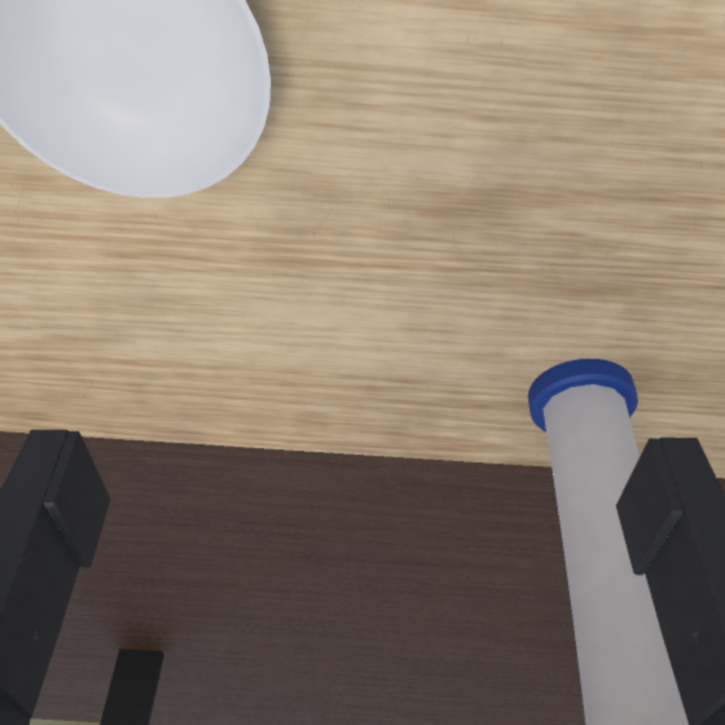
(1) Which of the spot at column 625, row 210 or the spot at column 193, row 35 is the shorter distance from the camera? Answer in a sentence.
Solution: Between the spot at column 625, row 210 and the spot at column 193, row 35, the lens is nearest to the spot at column 193, row 35.
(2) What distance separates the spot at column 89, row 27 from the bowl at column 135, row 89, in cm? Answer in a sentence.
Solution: The segment joining the spot at column 89, row 27 and the bowl at column 135, row 89 has a length of 4.0 centimetres.
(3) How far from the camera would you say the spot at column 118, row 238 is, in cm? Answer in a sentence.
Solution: Measured from the camera, the spot at column 118, row 238 is 51.6 centimetres away.
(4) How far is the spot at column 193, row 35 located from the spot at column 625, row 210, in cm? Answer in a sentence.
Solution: The spot at column 193, row 35 and the spot at column 625, row 210 are 29.4 centimetres apart.
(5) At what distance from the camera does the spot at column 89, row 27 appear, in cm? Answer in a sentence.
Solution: The picture puts the spot at column 89, row 27 at a depth of 39.7 centimetres.
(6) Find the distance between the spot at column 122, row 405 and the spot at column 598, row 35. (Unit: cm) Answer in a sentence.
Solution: The spot at column 122, row 405 and the spot at column 598, row 35 are 49.8 centimetres apart.
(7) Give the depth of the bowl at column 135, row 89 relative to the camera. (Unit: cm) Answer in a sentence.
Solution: The distance from the camera to the bowl at column 135, row 89 is 42.4 centimetres.
